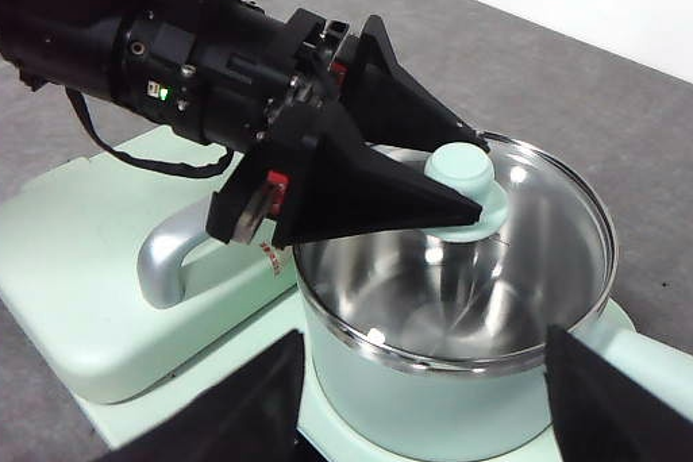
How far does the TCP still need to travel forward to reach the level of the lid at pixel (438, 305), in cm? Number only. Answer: 18.5
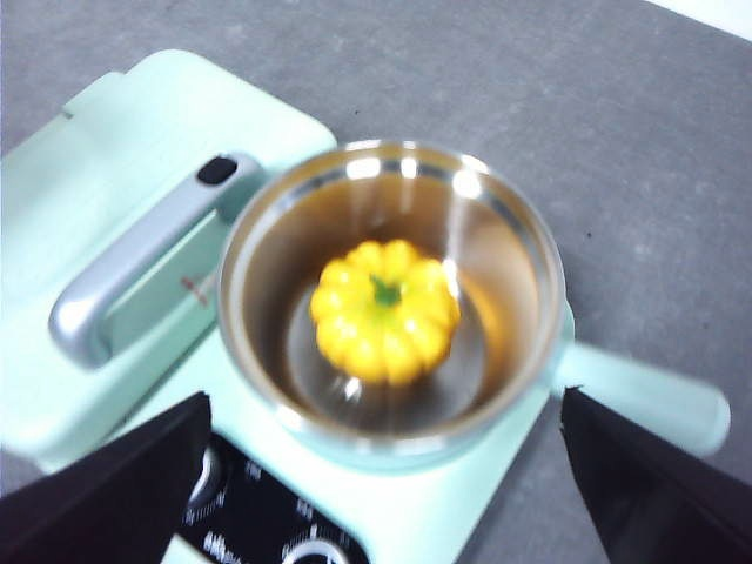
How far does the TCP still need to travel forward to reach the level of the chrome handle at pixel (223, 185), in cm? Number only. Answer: 17.3
